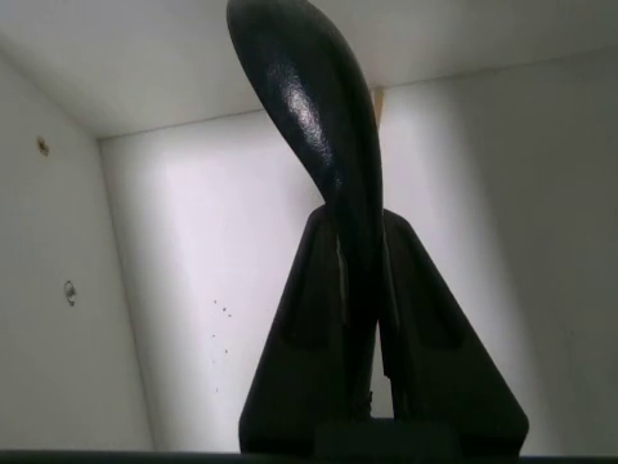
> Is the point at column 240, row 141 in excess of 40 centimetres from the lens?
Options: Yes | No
No
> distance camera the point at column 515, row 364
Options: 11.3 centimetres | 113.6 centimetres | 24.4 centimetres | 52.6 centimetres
24.4 centimetres
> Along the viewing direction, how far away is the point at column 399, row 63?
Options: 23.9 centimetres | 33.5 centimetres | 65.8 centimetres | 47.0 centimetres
23.9 centimetres
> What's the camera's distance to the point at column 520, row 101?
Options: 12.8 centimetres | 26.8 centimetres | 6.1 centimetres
26.8 centimetres
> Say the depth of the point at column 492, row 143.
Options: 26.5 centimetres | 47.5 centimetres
26.5 centimetres
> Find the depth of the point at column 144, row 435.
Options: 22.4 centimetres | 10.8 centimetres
22.4 centimetres
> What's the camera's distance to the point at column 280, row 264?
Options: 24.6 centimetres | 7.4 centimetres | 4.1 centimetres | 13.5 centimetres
24.6 centimetres
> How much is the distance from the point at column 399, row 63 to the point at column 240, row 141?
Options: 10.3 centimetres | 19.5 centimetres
10.3 centimetres
